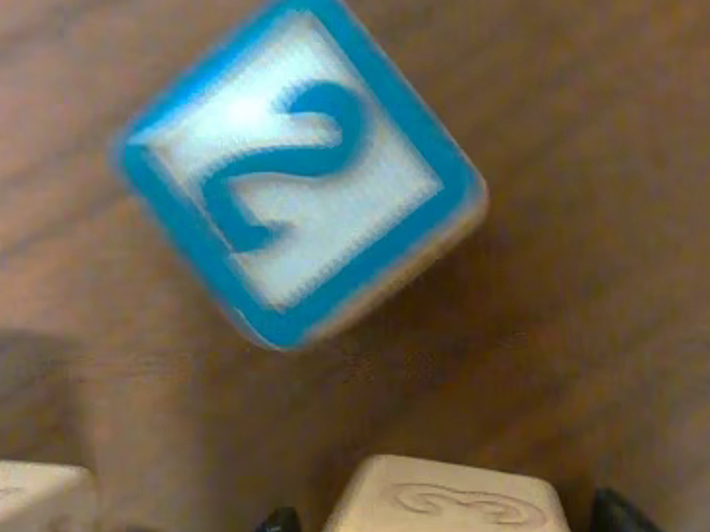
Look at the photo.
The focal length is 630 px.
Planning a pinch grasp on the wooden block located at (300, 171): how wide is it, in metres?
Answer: 0.030 m
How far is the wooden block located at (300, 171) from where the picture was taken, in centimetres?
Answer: 6.7 cm
